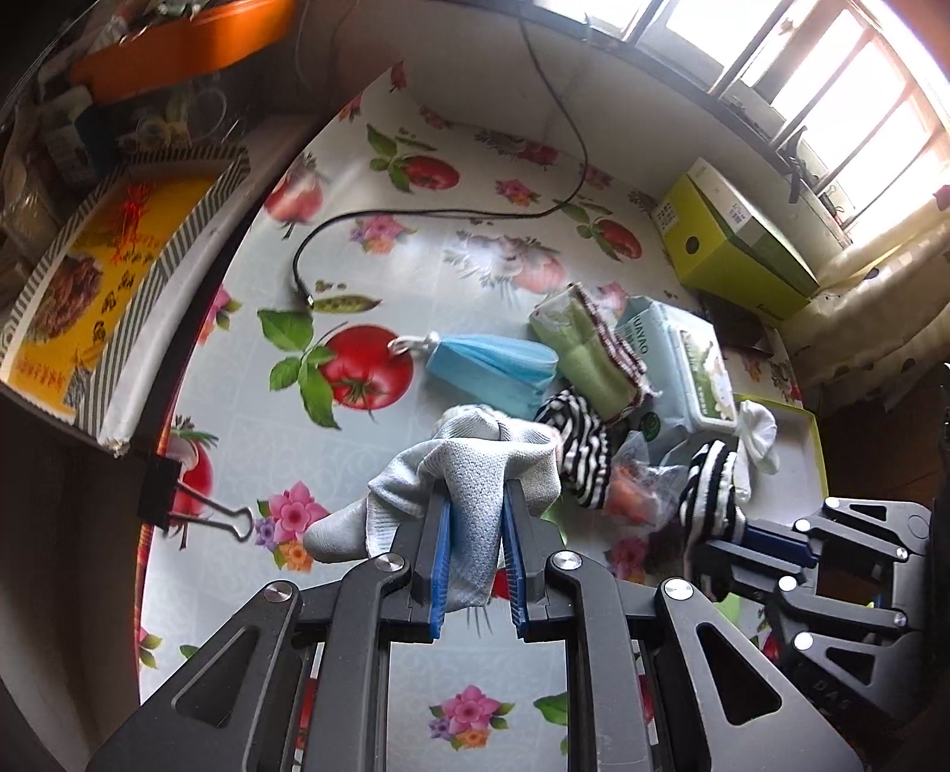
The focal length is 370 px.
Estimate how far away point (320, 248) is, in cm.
27.7
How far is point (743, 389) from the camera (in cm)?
37.4
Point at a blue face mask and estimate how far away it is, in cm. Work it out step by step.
Pixel: (506, 373)
Edge pixels: (425, 338), (546, 388)
Size in pixels = √((546 - 425)² + (388 - 338)²) = 131 px
True size ≈ 9.3 cm
Depth = focal length · true size / size in pixels = 370 · 9.3 / 131 = 26.3 cm
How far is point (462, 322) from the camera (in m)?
0.288
